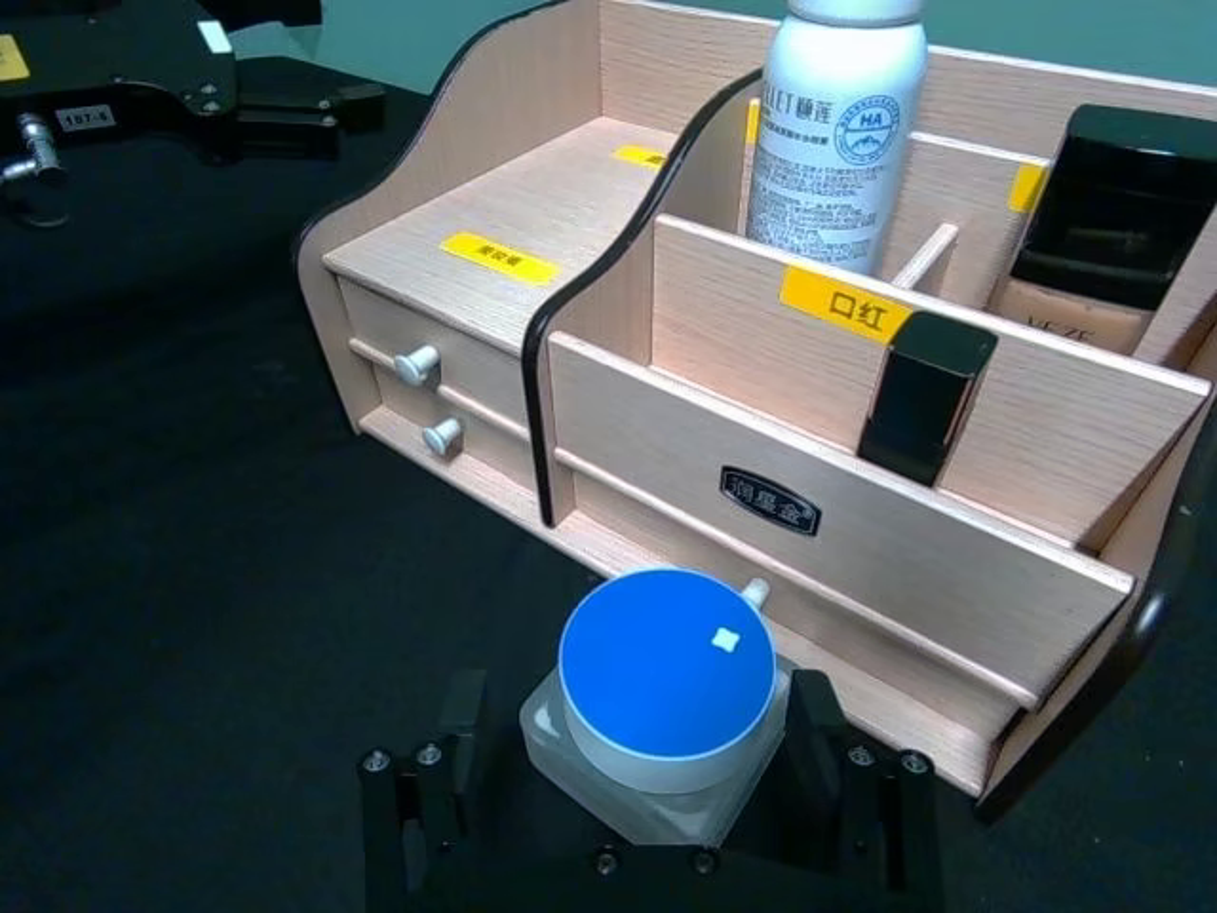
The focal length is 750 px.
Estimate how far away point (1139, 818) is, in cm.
20.4
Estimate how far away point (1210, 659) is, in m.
0.24
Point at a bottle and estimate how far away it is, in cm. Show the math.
Location: (847, 61)
Endpoints: (762, 108), (905, 139)
Span in pixels = sqrt((905 - 762)^2 + (139 - 108)^2) = 146 px
True span: about 4.1 cm
Distance = focal length * true span / span in pixels = 750 * 4.1 / 146 = 21.1 cm
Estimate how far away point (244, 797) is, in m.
0.21
